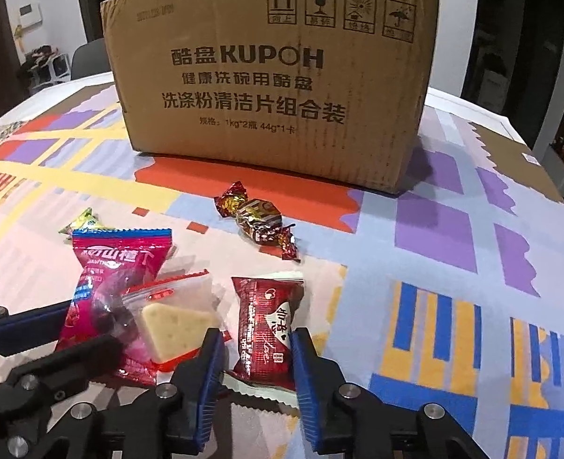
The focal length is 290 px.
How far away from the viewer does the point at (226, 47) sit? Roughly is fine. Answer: 6 in
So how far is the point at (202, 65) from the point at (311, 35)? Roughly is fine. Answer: 3 in
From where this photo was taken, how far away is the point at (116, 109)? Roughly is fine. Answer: 14 in
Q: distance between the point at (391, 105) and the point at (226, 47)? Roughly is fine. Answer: 4 in
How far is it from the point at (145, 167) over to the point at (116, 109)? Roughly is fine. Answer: 9 in
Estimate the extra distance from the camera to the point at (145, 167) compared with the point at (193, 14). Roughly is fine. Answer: 4 in
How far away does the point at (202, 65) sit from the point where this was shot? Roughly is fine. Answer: 7 in
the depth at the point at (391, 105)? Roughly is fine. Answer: 6 in
